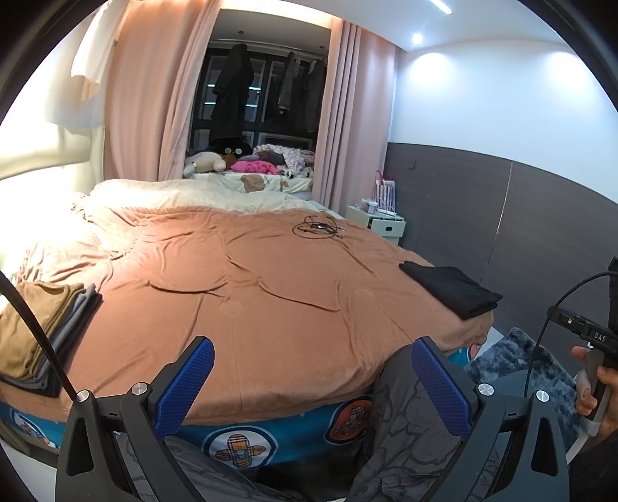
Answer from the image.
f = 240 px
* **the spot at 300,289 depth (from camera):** 63 cm
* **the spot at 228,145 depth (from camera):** 203 cm
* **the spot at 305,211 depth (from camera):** 132 cm
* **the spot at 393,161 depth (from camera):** 200 cm
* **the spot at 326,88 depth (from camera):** 152 cm
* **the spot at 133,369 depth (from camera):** 29 cm
